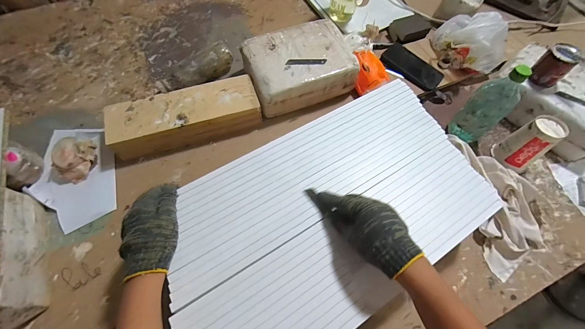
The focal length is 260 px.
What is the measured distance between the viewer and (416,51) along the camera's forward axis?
786mm

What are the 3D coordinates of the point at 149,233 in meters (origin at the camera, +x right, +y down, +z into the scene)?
(-0.201, 0.096, 0.367)

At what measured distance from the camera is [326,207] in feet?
1.371

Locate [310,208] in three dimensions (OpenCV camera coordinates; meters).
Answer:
(0.031, 0.074, 0.436)

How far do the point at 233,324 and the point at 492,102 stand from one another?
2.092ft

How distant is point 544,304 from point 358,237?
4.449 feet

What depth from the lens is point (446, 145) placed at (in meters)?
0.502

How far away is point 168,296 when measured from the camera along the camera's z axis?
36.6 centimetres

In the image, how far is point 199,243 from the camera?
0.407 meters

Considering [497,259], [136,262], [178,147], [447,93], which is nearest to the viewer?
[136,262]

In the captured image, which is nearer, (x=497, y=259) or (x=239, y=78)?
(x=497, y=259)

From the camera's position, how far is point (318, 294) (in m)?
0.377

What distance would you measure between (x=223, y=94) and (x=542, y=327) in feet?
5.220

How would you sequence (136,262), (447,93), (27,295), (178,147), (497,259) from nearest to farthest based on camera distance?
(136,262), (27,295), (497,259), (178,147), (447,93)

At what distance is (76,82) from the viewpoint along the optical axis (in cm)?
70.1

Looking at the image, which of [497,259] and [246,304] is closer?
[246,304]

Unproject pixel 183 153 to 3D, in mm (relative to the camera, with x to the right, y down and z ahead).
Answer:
(-263, -26, 632)

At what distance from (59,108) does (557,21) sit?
1.571m

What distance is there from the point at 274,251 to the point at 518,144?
585mm

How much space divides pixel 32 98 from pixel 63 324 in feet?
1.864

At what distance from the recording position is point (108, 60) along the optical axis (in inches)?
28.94

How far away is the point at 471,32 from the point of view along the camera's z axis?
66.3cm

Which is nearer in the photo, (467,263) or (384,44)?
(467,263)
